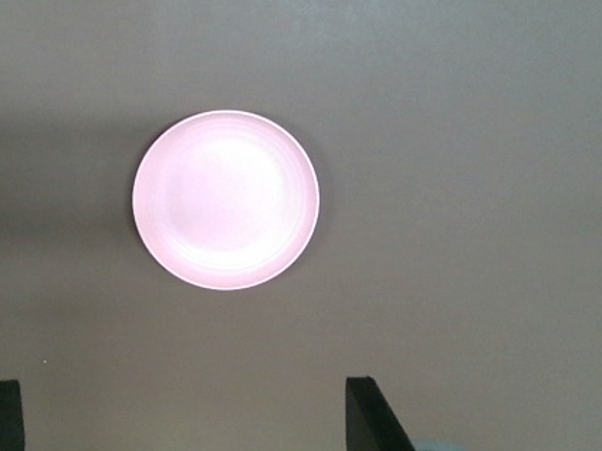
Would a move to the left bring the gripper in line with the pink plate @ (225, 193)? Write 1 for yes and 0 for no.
0

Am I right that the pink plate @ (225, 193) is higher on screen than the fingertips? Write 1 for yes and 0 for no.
1

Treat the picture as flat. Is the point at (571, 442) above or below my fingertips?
below

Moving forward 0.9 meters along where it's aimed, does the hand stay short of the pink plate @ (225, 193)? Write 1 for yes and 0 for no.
0

